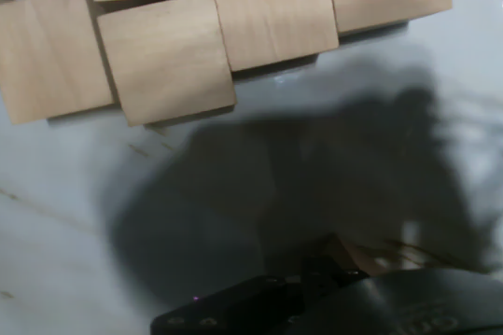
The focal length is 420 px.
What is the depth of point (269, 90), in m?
0.233
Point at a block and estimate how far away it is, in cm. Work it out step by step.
Pixel: (161, 35)
Edge pixels: (113, 71), (223, 47)
Apparent size = √((223 − 113)² + (71 − 47)²) = 113 px
Real size ≈ 4.9 cm
Distance = focal length × real size / apparent size = 420 × 4.9 / 113 = 18.2 cm
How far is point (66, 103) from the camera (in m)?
0.184
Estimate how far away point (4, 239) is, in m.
0.248
